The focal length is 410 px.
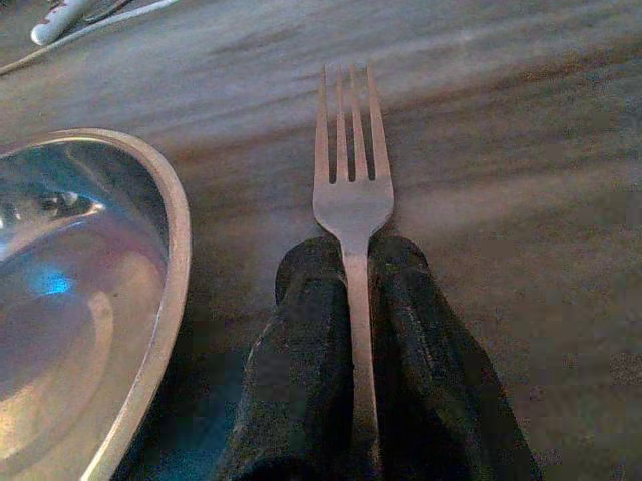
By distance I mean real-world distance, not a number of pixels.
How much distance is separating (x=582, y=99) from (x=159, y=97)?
179mm

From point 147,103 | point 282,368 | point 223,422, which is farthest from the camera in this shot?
point 147,103

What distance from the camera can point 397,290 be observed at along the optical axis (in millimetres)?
81

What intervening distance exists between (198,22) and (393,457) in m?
0.251

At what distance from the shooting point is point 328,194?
12.3 centimetres

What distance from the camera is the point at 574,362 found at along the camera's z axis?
8.4 cm

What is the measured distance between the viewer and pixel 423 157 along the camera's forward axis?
4.99 inches

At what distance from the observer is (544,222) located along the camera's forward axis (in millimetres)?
103

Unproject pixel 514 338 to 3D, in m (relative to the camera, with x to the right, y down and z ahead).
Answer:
(0.043, 0.023, 0.089)

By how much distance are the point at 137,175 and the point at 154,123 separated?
0.084 metres

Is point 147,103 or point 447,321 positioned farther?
point 147,103

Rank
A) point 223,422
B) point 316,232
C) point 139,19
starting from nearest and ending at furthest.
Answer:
point 223,422 → point 316,232 → point 139,19

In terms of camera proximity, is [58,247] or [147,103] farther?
[147,103]

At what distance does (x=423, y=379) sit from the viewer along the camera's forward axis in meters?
0.061

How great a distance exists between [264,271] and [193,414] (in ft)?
0.133

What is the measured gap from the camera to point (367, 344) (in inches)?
3.36

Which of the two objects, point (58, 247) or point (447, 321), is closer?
point (447, 321)

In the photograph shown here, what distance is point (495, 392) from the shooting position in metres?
0.063

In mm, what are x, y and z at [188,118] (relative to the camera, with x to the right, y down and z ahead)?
(-59, -52, 180)

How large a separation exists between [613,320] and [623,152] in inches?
1.96

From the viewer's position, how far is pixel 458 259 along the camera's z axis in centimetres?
10.4

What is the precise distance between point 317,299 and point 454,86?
0.345 feet

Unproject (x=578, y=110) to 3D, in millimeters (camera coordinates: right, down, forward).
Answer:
(77, -37, 121)
